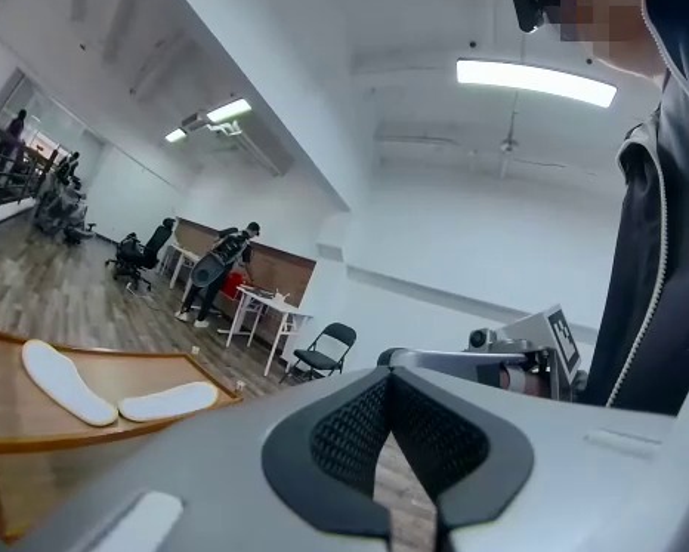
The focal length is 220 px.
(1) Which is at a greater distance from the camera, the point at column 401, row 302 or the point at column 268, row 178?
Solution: Between the point at column 401, row 302 and the point at column 268, row 178, the more distant from the lens is the point at column 268, row 178.
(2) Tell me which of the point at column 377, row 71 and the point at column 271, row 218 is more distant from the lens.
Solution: Measured from the camera, the farther of the point at column 377, row 71 and the point at column 271, row 218 is the point at column 271, row 218.
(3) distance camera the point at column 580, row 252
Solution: The point at column 580, row 252 has a depth from the camera of 1.62 metres.
